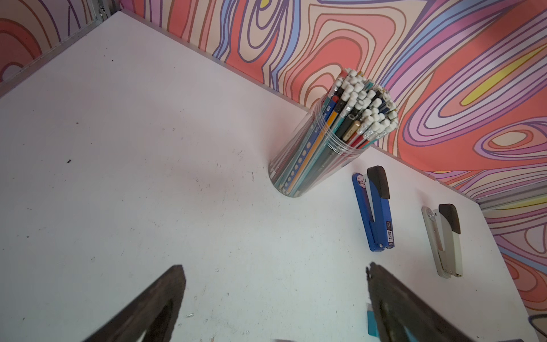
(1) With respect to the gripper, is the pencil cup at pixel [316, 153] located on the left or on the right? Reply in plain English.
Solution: The pencil cup at pixel [316, 153]? right.
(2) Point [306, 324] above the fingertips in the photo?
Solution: No.
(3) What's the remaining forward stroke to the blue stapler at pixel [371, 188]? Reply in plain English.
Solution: Still 258 mm.
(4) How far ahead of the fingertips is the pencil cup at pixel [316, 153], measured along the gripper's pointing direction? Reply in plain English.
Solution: Still 160 mm.
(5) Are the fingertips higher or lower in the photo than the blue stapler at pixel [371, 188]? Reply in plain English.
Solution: The fingertips are lower in the photo.
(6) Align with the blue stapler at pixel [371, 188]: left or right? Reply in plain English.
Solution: Should be right.
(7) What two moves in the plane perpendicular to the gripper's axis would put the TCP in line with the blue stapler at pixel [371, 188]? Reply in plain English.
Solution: Move 191 mm right and 115 mm down.
